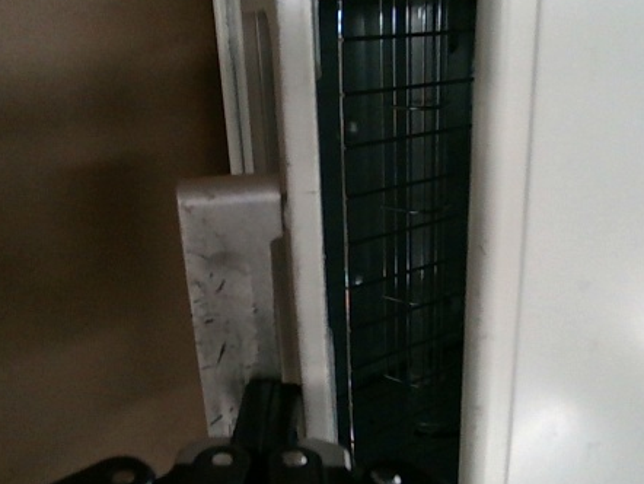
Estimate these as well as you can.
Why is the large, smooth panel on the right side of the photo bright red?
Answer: It is white, not red.
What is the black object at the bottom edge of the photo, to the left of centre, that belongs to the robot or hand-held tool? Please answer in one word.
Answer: Gripper
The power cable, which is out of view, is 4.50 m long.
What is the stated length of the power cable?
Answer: 4.50 m
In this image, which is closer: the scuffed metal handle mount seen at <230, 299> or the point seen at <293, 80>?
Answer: point seen at <293, 80>
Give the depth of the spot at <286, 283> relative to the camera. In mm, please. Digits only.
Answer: 143
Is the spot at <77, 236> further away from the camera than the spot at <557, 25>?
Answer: Yes
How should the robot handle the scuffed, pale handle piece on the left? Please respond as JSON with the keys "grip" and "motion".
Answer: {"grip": "firm but not crushing", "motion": "pull slowly and steadily, stopping if resistance rises"}
